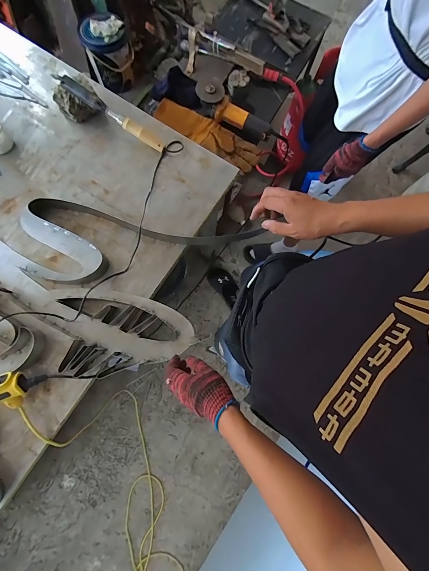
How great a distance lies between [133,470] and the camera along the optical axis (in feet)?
4.345

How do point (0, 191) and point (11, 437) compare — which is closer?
point (11, 437)

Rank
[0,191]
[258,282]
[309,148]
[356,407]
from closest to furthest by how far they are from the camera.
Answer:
1. [356,407]
2. [258,282]
3. [0,191]
4. [309,148]

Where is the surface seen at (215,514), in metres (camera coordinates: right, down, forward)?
(0.004, 1.057, 1.300)

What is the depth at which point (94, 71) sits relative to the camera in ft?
4.713

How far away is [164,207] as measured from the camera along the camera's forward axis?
0.770 meters

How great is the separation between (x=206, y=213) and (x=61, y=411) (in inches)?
24.13

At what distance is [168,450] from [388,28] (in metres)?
1.659

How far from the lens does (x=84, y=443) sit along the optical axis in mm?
1343

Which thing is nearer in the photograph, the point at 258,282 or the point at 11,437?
the point at 258,282

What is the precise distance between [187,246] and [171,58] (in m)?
1.384

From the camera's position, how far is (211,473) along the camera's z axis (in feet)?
4.351

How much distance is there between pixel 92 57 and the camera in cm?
135.0

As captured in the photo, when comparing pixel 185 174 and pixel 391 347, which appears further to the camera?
pixel 185 174

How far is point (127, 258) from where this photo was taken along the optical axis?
0.744 m

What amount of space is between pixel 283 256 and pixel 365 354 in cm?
33.2

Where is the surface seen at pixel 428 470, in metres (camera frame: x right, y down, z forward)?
(0.125, 0.108, 0.165)

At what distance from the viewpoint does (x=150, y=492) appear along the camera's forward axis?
130.3 centimetres

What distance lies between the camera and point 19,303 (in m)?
0.710

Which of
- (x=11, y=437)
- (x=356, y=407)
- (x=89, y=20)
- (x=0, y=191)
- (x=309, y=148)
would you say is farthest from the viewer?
(x=89, y=20)

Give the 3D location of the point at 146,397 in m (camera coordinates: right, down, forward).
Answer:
(-0.331, 0.551, 1.383)

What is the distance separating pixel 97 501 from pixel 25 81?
1657 millimetres

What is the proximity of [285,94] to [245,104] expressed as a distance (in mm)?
155
